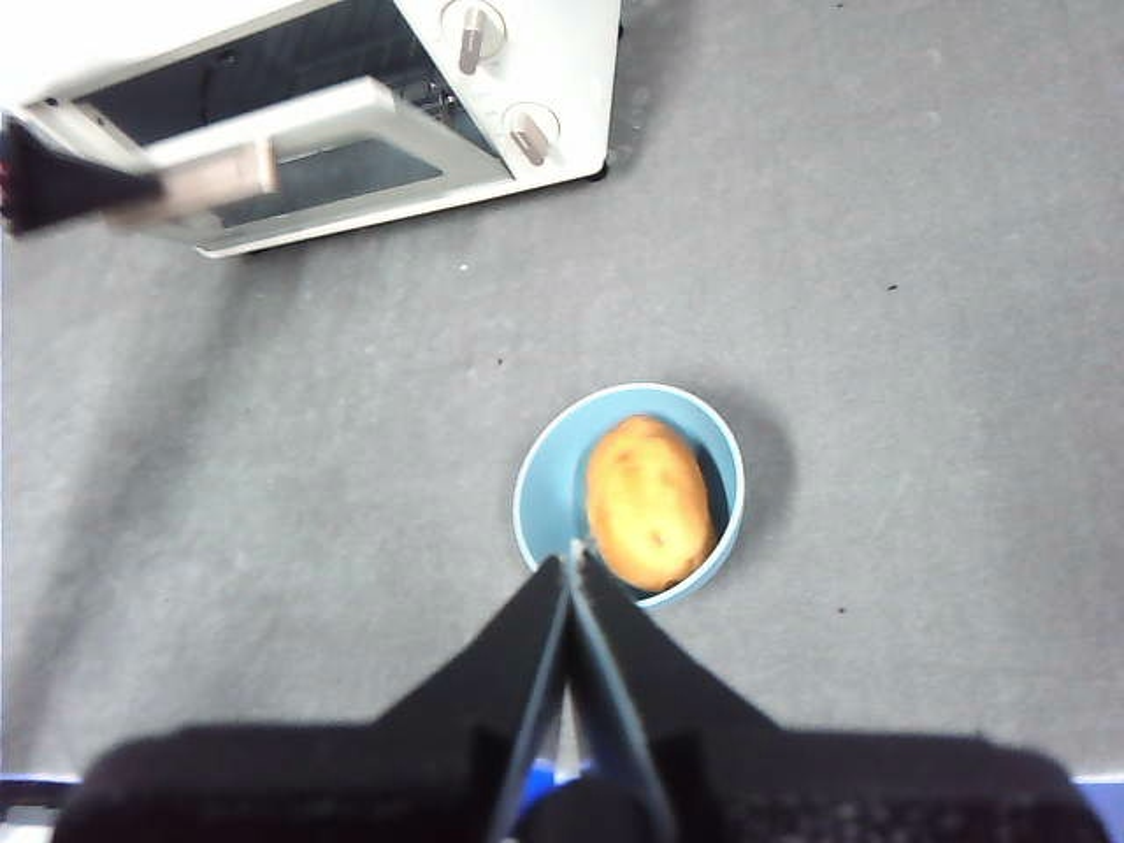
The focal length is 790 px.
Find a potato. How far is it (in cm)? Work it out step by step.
Pixel: (645, 490)
Endpoints: (626, 420), (667, 587)
Size in pixels = sqrt((667 - 626)^2 + (587 - 420)^2) = 172 px
True size ≈ 8.9 cm
Distance = focal length * true size / size in pixels = 790 * 8.9 / 172 = 40.9 cm
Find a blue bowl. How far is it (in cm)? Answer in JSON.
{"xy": [548, 508], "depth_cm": 42.4}
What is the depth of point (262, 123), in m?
0.481
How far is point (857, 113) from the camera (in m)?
0.510
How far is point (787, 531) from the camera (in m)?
0.408
